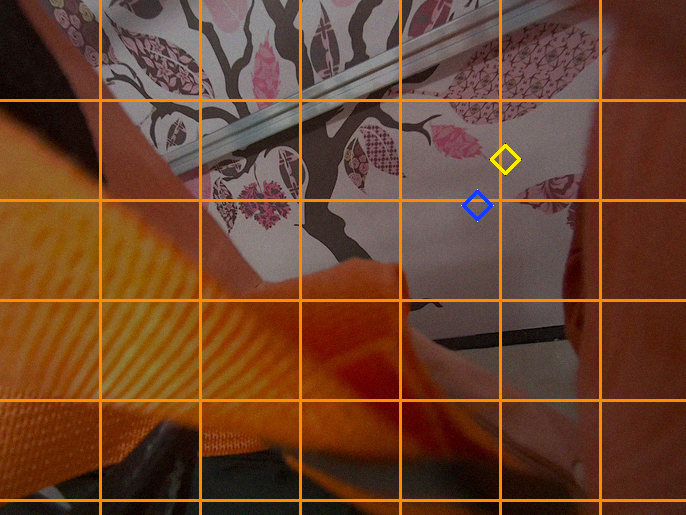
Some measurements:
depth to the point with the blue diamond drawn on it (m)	0.443
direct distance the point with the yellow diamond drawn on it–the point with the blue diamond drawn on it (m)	0.065
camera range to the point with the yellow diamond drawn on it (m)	0.408
